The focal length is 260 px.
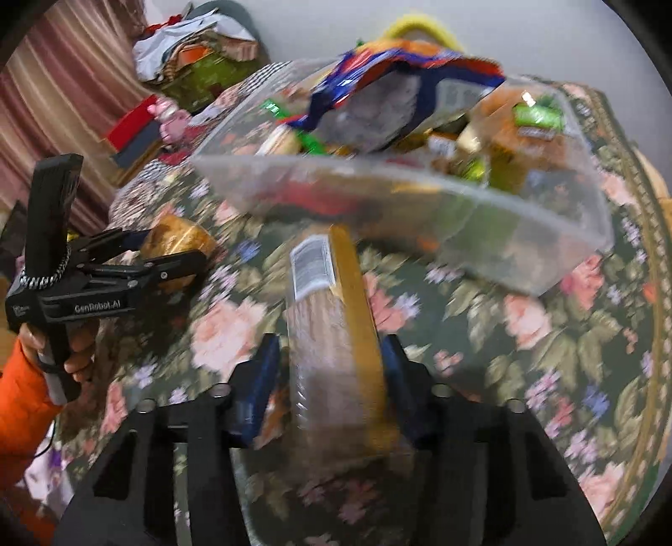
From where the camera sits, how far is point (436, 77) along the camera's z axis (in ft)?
0.238

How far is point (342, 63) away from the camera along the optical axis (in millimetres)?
84

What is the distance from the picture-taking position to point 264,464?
4.18 inches

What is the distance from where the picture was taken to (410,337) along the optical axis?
12.4 centimetres

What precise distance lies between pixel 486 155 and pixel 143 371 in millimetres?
268

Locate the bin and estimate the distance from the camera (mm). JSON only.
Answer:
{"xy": [545, 235], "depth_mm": 78}

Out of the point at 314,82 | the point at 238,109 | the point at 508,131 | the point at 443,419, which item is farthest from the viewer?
the point at 238,109

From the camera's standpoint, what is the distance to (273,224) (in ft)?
0.646

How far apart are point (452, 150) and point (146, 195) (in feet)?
2.425

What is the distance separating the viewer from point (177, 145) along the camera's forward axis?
748 mm

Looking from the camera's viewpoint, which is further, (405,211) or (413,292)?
(413,292)

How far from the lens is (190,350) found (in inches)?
5.94

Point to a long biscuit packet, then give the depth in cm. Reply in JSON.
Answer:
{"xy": [332, 336], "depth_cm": 10.5}

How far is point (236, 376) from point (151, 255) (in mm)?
157

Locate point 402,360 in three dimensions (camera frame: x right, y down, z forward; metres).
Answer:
(0.028, 0.031, 0.092)

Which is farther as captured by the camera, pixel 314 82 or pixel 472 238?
pixel 314 82

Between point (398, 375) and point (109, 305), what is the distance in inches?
6.17

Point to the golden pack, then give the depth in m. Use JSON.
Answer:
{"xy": [181, 238], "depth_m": 0.172}

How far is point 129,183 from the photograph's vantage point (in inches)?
25.82

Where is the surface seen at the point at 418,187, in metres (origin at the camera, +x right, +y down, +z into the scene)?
(0.037, -0.037, 0.097)
